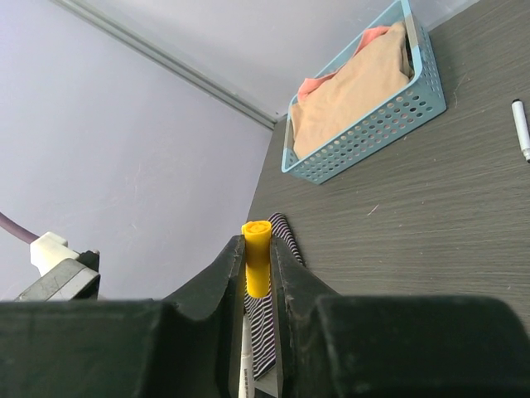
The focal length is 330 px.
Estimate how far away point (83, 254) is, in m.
0.208
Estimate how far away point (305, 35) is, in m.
0.677
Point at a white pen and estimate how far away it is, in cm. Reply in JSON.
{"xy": [517, 109], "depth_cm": 36.3}
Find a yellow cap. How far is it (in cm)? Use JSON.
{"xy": [257, 231], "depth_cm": 13.8}
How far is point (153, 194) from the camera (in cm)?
81.1
